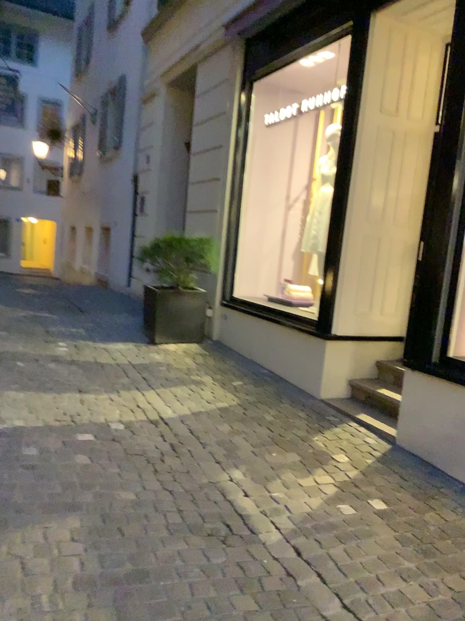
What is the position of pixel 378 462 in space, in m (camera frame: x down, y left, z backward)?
(0.95, -0.91, -3.29)

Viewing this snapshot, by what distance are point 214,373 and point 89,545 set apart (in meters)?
2.91

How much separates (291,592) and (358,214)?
310 centimetres

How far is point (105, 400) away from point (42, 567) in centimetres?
195

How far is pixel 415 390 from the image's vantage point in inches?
136

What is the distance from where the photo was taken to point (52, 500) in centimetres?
239

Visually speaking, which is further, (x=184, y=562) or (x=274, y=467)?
(x=274, y=467)

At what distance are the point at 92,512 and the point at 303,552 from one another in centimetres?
96

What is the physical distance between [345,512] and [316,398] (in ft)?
5.83

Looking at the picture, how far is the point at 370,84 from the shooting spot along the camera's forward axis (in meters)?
4.27

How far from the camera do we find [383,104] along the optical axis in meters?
4.35

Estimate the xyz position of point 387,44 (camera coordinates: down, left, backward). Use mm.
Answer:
(-2154, -1265, -4266)

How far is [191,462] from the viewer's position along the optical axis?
121 inches

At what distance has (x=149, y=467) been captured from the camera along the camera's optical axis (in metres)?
2.92

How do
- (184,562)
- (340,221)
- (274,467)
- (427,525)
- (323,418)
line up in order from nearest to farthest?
(184,562) → (427,525) → (274,467) → (323,418) → (340,221)

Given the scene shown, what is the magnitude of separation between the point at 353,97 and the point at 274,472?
3003 mm

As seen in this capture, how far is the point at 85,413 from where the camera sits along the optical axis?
3.54 metres

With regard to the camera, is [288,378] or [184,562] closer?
[184,562]

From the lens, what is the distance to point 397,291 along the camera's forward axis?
4777 millimetres

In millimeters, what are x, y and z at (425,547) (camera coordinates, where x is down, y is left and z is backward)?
(1099, -896, -2456)

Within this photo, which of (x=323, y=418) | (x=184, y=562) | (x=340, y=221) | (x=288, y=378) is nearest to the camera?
(x=184, y=562)

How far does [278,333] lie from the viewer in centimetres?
493
